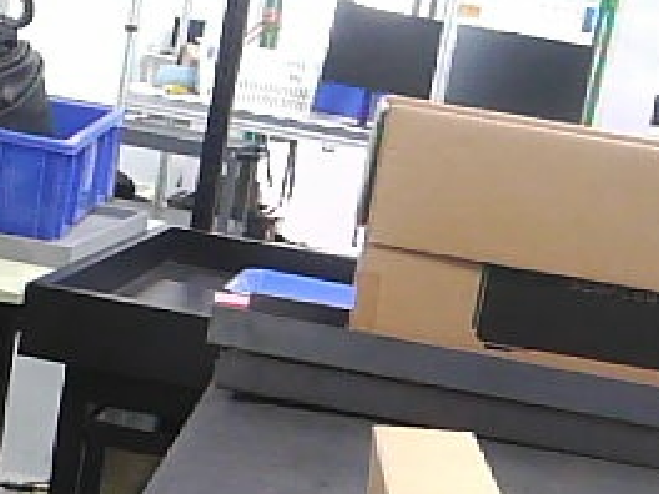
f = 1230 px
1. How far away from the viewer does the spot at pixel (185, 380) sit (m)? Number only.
1.658
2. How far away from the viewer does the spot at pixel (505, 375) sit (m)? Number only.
1.163
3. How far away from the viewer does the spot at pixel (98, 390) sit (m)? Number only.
1.717
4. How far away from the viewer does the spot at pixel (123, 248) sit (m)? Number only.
1.927
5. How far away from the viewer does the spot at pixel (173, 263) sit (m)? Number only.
2.122
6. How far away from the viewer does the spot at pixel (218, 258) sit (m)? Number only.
2.151
